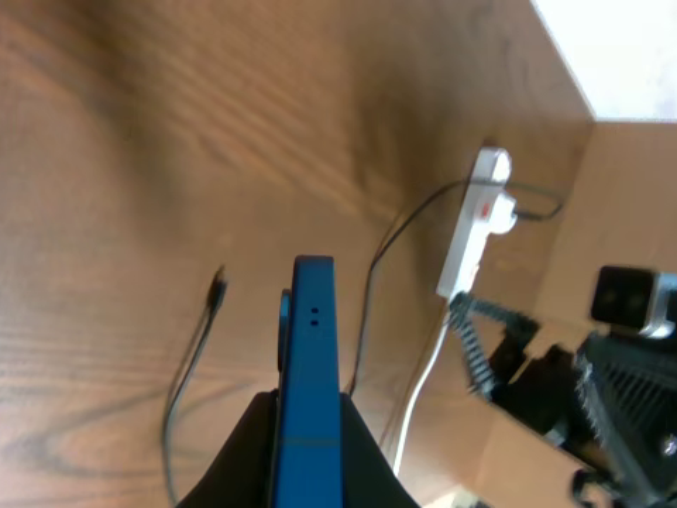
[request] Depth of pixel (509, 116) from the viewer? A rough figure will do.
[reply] Depth: 67 cm.
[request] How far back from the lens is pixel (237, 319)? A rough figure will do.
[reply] That's 39 cm.
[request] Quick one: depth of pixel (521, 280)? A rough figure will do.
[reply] Looks like 88 cm.
